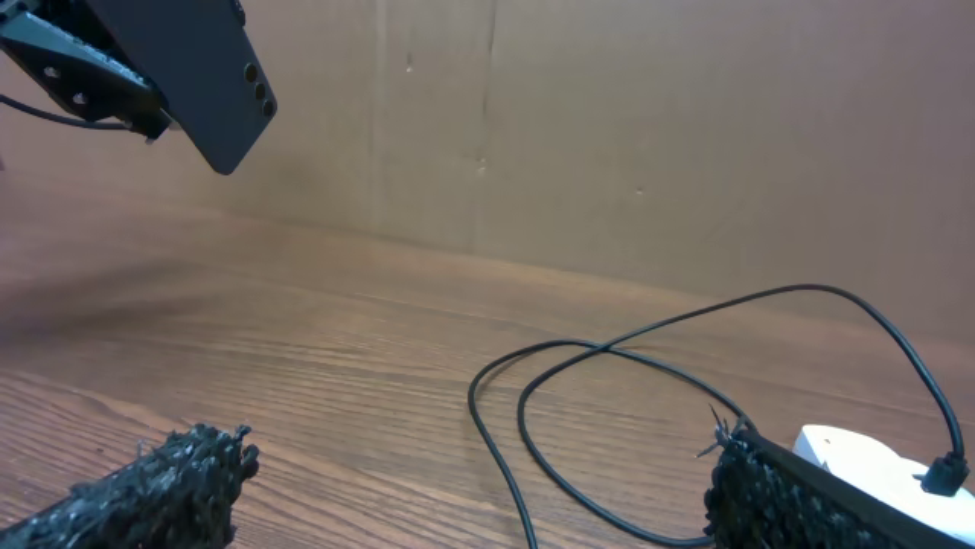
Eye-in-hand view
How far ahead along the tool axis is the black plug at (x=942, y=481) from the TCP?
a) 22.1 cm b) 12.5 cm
b
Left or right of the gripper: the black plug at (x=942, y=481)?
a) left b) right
b
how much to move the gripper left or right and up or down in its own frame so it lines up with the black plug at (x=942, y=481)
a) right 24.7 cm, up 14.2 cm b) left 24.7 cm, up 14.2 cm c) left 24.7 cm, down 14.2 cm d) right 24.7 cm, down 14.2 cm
d
